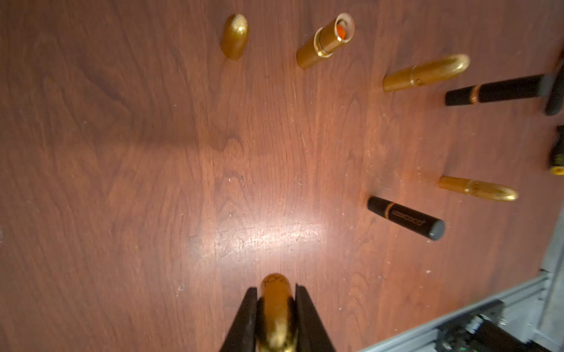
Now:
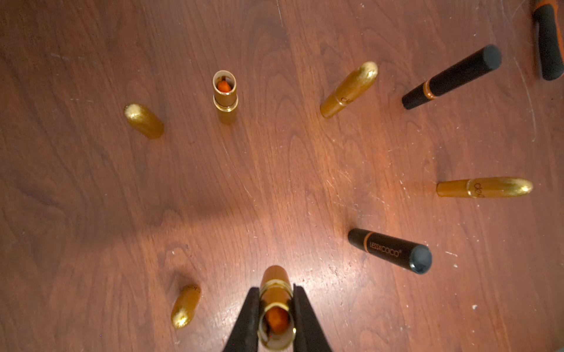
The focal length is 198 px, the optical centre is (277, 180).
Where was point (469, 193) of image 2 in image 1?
[466, 190]
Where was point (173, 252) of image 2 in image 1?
[229, 179]
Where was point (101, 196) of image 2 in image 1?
[170, 105]
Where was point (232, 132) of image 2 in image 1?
[304, 78]
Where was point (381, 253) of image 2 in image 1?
[401, 220]
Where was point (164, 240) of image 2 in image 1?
[223, 166]
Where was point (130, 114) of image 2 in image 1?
[237, 27]
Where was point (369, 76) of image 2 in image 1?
[458, 68]
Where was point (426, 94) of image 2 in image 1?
[472, 97]
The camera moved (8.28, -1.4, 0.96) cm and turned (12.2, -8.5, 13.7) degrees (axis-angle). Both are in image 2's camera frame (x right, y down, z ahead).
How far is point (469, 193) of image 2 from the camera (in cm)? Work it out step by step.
In image 1: (466, 190)
Lens distortion: small
Without the rotation = (466, 190) rotated by (-12.2, 8.5, -13.7) degrees = (536, 180)
Shift in x = 536 - 469 = 67 px
Pixels from centre = 536 - 277 = 259 px
Depth = (focal length * move right - pixels from centre * move ahead) / shift = (198 * 8.28 - 259 * 0.96) / 67 = (1639.44 - 248.64) / 67 = 1390.8 / 67 = 20.8 cm
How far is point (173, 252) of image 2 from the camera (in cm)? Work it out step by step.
In image 1: (229, 179)
Lens distortion: small
Without the rotation = (229, 179) rotated by (-12.2, 8.5, -13.7) degrees = (264, 229)
Shift in x = 264 - 173 = 91 px
Pixels from centre = 264 - 277 = -13 px
Depth = (focal length * move right - pixels from centre * move ahead) / shift = (198 * 8.28 - (-13) * 0.96) / 91 = (1639.44 - (-12.48)) / 91 = 1651.92 / 91 = 18.2 cm
